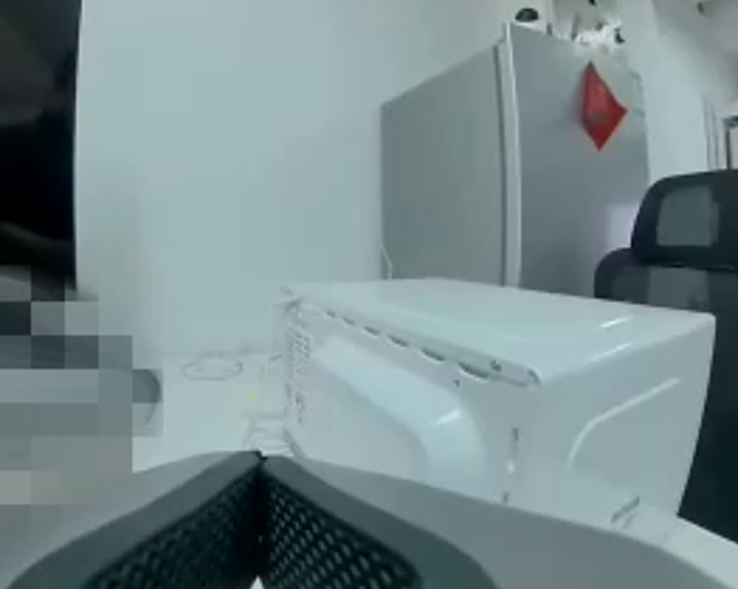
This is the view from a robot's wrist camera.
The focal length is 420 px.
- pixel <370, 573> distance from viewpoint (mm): 76
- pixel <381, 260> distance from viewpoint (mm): 1301
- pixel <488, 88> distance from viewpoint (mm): 842
